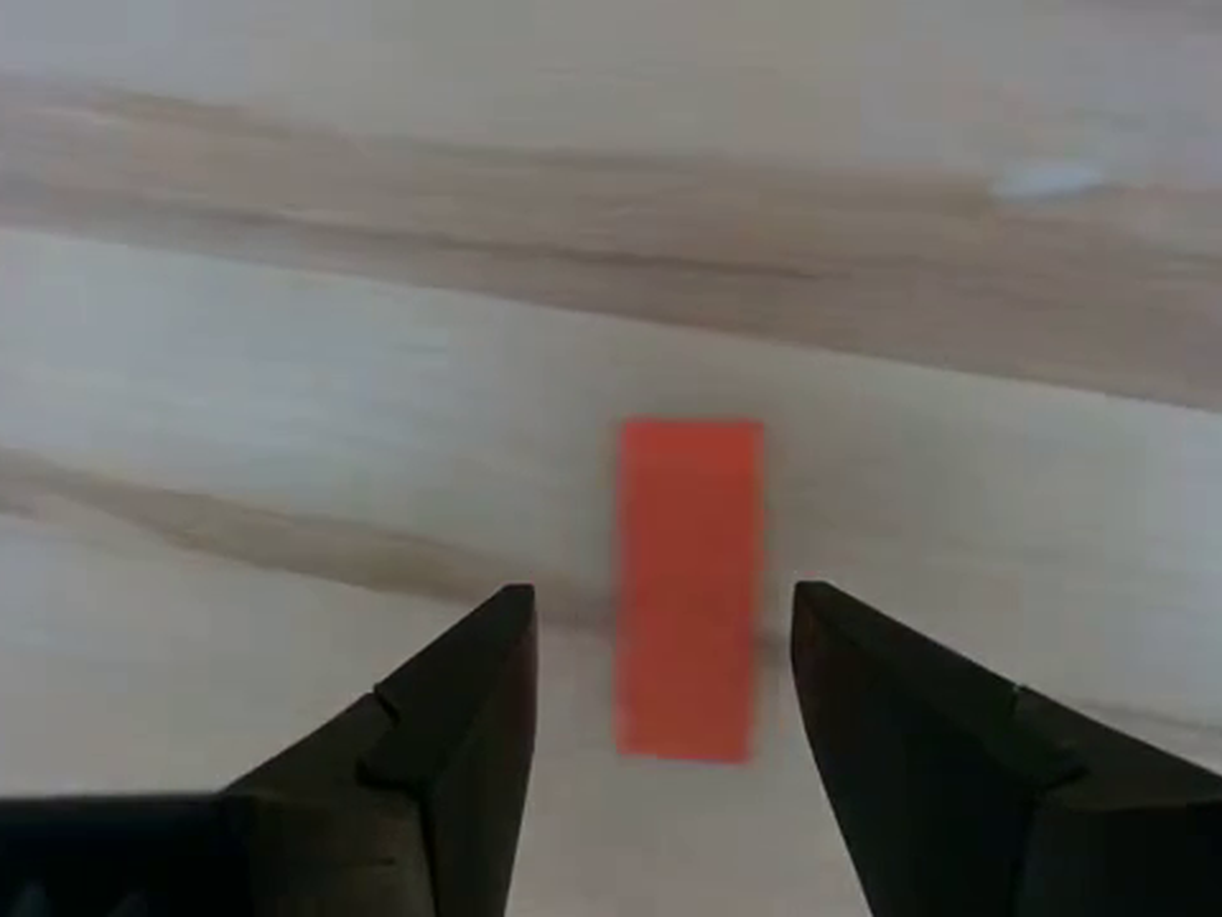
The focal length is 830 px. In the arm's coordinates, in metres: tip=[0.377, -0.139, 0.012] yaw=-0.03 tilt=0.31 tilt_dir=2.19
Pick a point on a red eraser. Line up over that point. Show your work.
Red eraser: pixel (691, 587)
Spot straight below the gripper: (670, 579)
Offset right in the image ≈ 0.003 m
Offset up in the image ≈ -0.001 m
Image right, in the arm's axes = (cos(yaw), sin(yaw)) = (cos(-0.03), sin(-0.03)) = (1.000, -0.030)
Image up, in the arm's axes = (-sin(yaw), cos(yaw)) = (0.030, 1.000)
Move = offset right × image right + offset up × image up = 0.003 × (1.000, -0.030) + (-0.001) × (0.030, 1.000) = (0.003, -0.001) m
Goal = tip + move = (0.377, -0.139) + (0.003, -0.001) = (0.380, -0.140) m
Distance to move = √(0.003² + (-0.001)²) = 0.003 m
Lined up before the move (within 0.02 m)? 0.003 < 0.02, so yes
